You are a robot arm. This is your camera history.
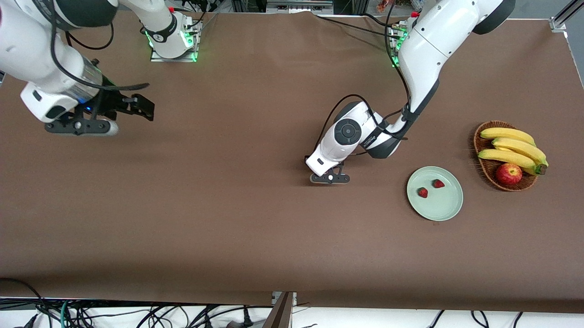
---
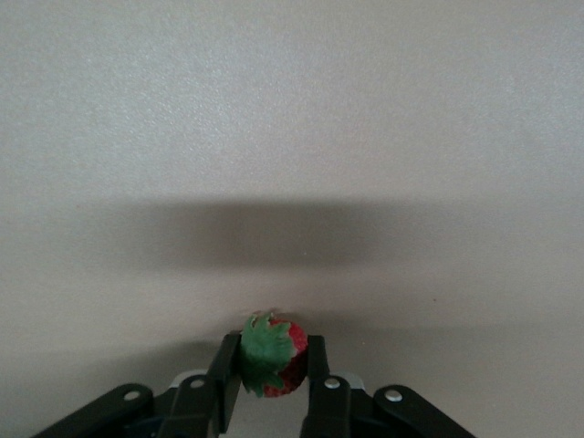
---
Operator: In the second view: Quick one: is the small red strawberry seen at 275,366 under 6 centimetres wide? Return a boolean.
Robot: true
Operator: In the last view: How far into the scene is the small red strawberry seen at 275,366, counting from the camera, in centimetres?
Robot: 13.8
